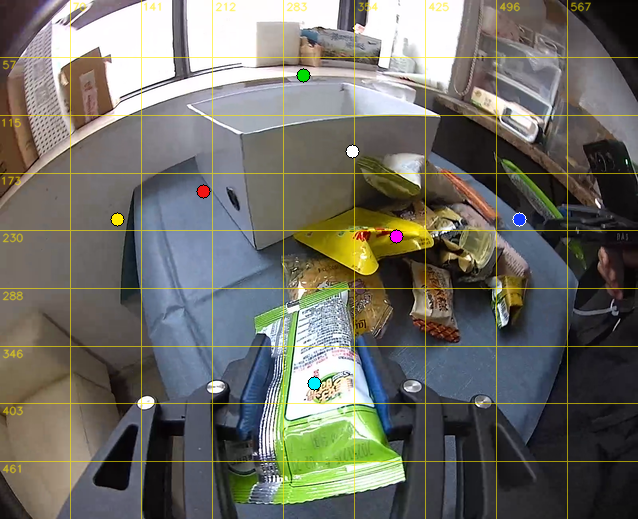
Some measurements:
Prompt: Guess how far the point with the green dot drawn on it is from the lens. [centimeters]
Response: 36.1

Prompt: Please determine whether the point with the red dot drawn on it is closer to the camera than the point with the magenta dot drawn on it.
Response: No.

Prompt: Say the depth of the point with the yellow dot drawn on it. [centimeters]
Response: 34.2

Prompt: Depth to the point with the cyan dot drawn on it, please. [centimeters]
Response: 8.9

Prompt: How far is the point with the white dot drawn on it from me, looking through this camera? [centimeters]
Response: 21.6

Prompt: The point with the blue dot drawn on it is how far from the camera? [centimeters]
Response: 32.9

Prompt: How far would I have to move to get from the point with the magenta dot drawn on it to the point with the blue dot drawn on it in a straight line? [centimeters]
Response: 36.3

